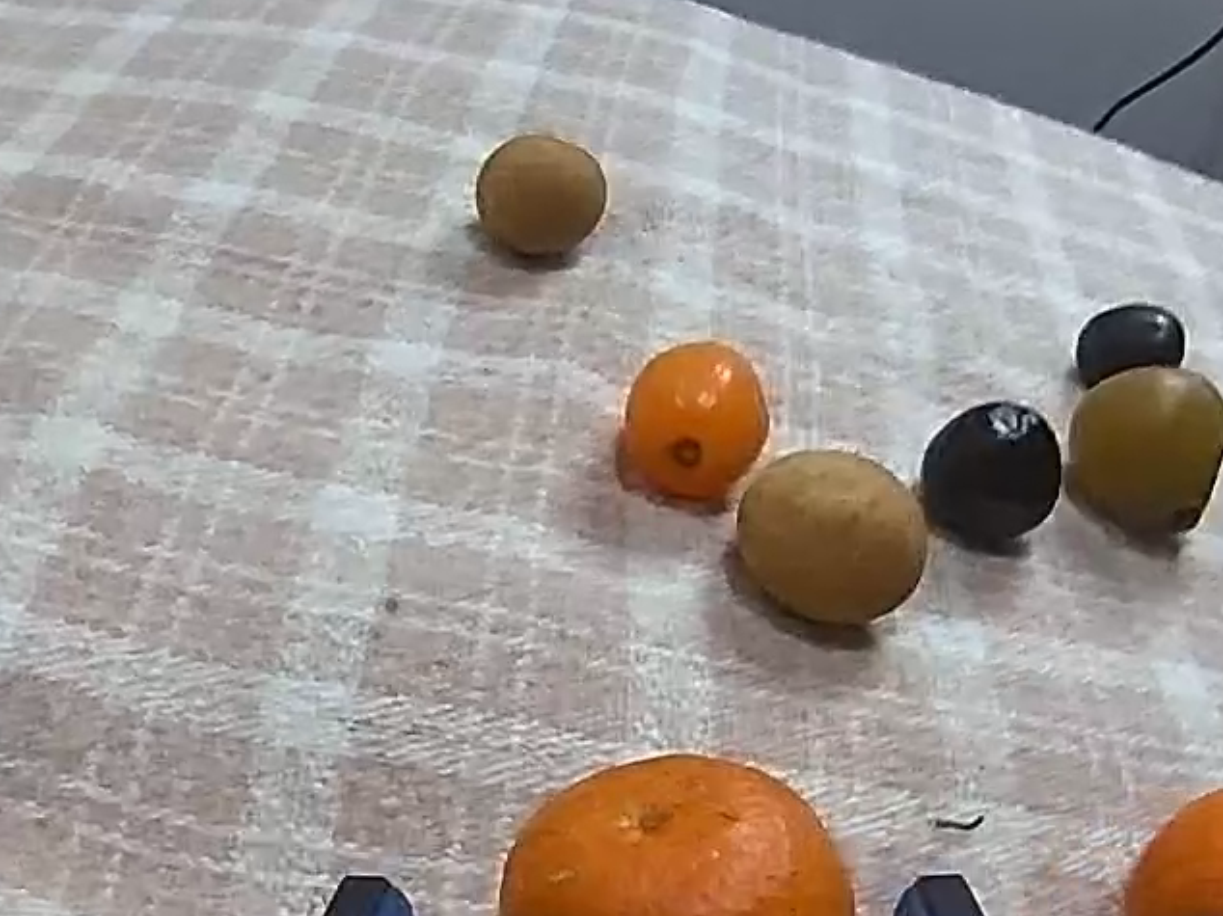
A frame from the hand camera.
Set the gripper width for the small tan-brown round fruit at [832, 542]: how wide is it?
1: 2.9cm 2: 9.5cm 3: 1.6cm 4: 5.2cm
1
What's the 3D distance the pink-and-white checked cloth at [18, 498] to the small tan-brown round fruit at [832, 542]?
1: 17.5cm 2: 12.2cm
2
